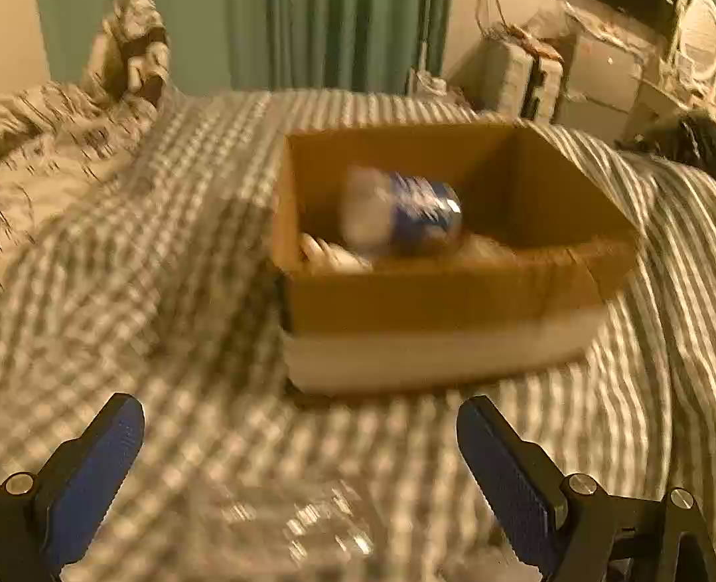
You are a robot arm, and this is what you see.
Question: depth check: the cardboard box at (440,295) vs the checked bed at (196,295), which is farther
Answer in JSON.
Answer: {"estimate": "checked bed"}

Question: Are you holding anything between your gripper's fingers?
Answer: No, nothing is held.

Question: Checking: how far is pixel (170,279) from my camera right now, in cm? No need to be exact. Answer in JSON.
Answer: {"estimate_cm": 32}

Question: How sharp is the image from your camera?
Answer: It is rather blurry, with the blue and white object in the box looking especially smeared.

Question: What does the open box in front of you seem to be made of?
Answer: It seems to be made of cardboard.

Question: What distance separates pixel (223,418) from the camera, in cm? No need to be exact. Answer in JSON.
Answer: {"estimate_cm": 23}

